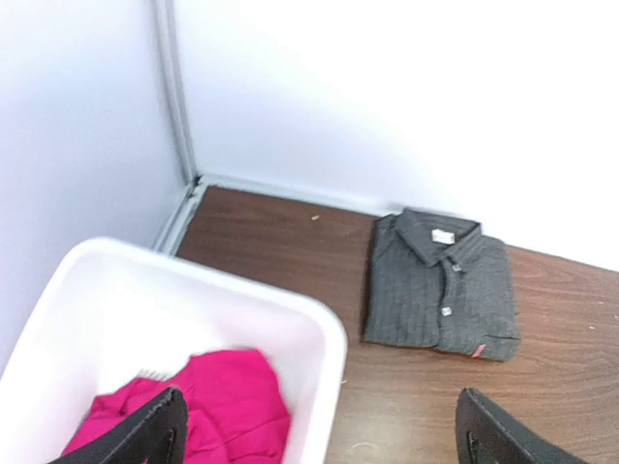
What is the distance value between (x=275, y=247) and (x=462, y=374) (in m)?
0.337

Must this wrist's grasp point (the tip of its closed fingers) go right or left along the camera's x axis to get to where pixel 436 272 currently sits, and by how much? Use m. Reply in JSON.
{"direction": "right", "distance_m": 0.174}

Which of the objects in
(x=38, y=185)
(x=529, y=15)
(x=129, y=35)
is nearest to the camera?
(x=38, y=185)

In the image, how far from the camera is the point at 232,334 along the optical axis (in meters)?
0.336

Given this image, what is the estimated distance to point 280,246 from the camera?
1.632 ft

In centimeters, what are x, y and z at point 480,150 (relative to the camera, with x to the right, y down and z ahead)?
(25.5, -14.4, 45.4)

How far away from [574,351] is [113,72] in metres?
0.835

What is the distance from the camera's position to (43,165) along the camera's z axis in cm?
24.5

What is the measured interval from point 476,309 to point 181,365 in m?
0.403

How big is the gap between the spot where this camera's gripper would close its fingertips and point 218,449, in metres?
0.253

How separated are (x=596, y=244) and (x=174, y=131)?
899 mm

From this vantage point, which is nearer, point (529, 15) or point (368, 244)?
point (529, 15)

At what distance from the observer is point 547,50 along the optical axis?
30.3cm

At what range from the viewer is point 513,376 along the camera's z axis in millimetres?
406

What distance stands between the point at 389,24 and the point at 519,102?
0.216 meters

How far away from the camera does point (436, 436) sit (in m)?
0.351

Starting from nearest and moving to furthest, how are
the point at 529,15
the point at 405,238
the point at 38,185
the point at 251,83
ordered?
the point at 38,185
the point at 529,15
the point at 251,83
the point at 405,238

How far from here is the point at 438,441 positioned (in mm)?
347

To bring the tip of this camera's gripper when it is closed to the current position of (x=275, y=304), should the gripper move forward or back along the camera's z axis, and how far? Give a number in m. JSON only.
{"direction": "forward", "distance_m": 0.171}

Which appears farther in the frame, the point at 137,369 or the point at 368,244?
the point at 368,244

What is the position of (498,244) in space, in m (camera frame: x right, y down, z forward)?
(0.320, 0.004, 0.516)

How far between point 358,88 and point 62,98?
371 mm

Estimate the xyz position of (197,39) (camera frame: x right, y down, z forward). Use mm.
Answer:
(-169, -287, 378)

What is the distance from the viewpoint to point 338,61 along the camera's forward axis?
0.388 m

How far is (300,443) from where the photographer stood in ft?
0.714

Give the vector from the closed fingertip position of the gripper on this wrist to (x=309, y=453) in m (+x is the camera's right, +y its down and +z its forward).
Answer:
(-0.006, 0.094, 0.100)
